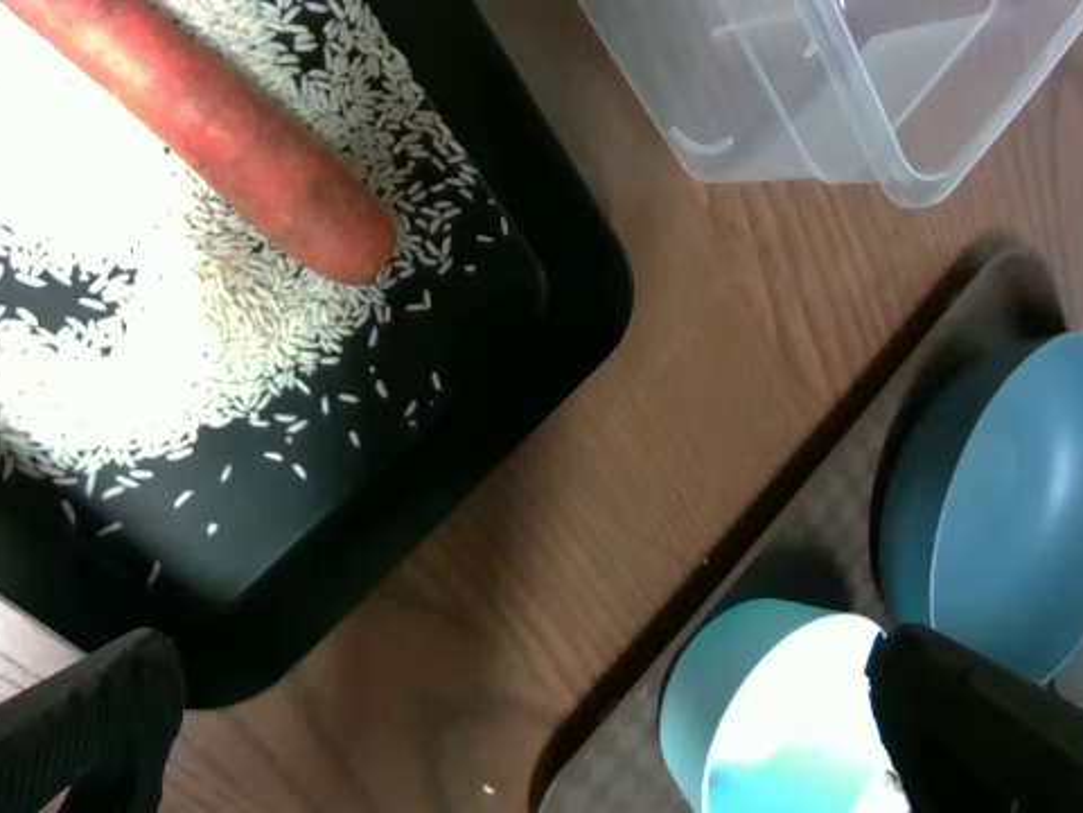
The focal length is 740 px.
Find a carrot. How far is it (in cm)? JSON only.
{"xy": [276, 172], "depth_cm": 18.9}
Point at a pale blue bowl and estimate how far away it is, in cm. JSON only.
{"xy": [1016, 477], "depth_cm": 43.1}
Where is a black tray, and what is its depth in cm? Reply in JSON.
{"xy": [256, 590], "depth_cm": 23.4}
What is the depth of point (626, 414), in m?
0.298
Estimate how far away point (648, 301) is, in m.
0.293
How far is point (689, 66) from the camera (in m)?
0.237
